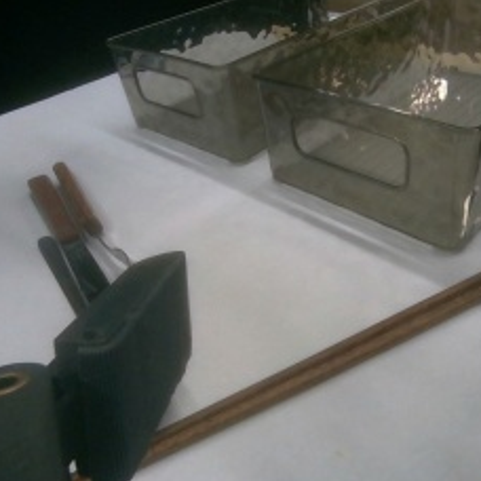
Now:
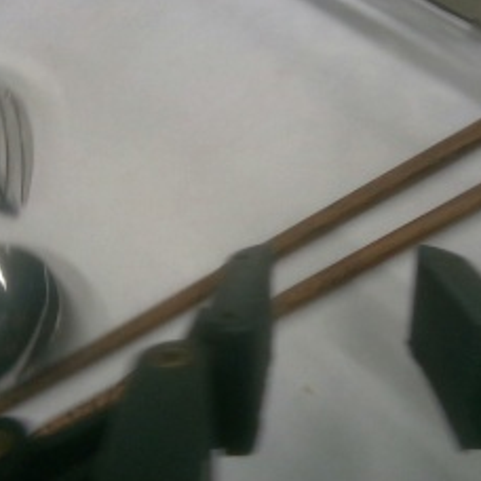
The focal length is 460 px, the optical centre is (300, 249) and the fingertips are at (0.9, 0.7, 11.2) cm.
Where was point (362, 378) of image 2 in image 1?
[370, 441]
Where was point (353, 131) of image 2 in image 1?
[363, 299]
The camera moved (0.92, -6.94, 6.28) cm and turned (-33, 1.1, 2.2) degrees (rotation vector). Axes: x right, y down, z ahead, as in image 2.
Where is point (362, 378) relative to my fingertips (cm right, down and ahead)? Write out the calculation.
In image 1: (370, 441)
Lens distortion: small
With the camera's turn undone = (370, 441) rotated by (33, -1.1, -2.2) degrees = (359, 162)
Disparity in y = 162 - 378 = -216 px
Pixels from centre = 162 - 249 = -87 px
Depth = (focal length * move down - pixels from centre * move ahead) / disparity = (460 * (-6.94) - (-87) * 6.28) / (-216) = (-3192.4 - (-546.36)) / (-216) = -2646.04 / (-216) = 12.3 cm
Right of the camera = (x - centre x) * depth / focal length = (362 - 300) * 12.3 / 460 = 1.7 cm
Down from the camera = (y - centre y) * depth / focal length = (378 - 249) * 12.3 / 460 = 3.4 cm
Offset = (right, down, depth) - fingertips = (1.7, 3.4, 12.3) - (0.9, 0.7, 11.2) = (0.8, 2.7, 1.1) cm
Between the fingers? no
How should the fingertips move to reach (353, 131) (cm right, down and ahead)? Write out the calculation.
In image 1: (363, 299)
Lens distortion: small
With the camera's turn undone = (363, 299) rotated by (33, -1.1, -2.2) degrees = (357, 14)
Disparity in y = 14 - 131 = -117 px
Pixels from centre = 14 - 249 = -235 px
Depth = (focal length * move down - pixels from centre * move ahead) / disparity = (460 * (-6.94) - (-235) * 6.28) / (-117) = (-3192.4 - (-1475.8)) / (-117) = -1716.6 / (-117) = 14.7 cm
Right of the camera = (x - centre x) * depth / focal length = (353 - 300) * 14.7 / 460 = 1.7 cm
Down from the camera = (y - centre y) * depth / focal length = (131 - 249) * 14.7 / 460 = -3.8 cm
Offset = (right, down, depth) - fingertips = (1.7, -3.8, 14.7) - (0.9, 0.7, 11.2) = (0.8, -4.5, 3.5) cm
Between the fingers? no
